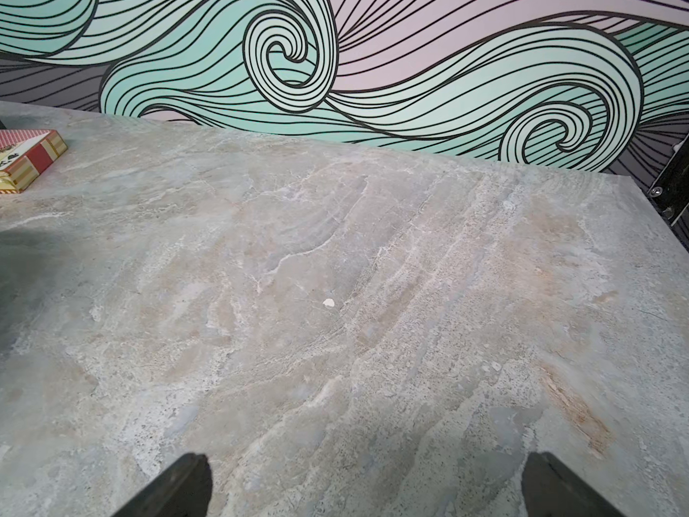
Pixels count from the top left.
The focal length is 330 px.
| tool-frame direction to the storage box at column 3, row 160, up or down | up |
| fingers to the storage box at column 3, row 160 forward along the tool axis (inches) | 10.3 |
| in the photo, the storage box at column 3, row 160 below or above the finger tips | above |
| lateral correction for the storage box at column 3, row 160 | left |
